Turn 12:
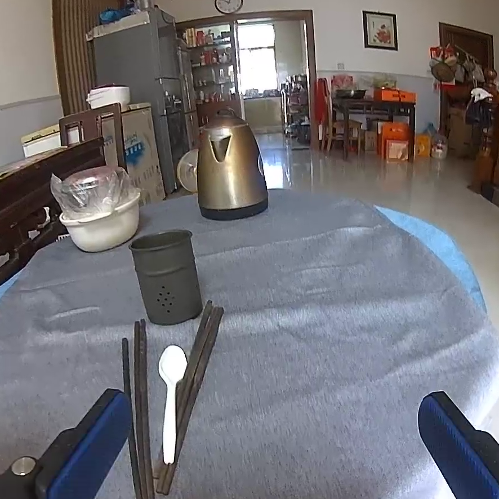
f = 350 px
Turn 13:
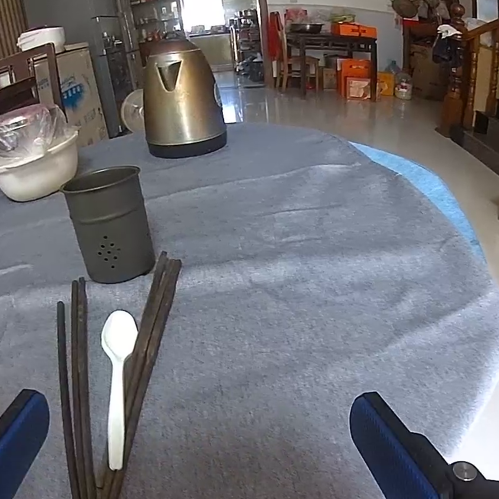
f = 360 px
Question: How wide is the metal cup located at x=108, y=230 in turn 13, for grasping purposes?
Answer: Approx. 7.4 centimeters

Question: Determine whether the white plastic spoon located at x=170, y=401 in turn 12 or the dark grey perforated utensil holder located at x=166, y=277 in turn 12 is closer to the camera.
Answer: The white plastic spoon

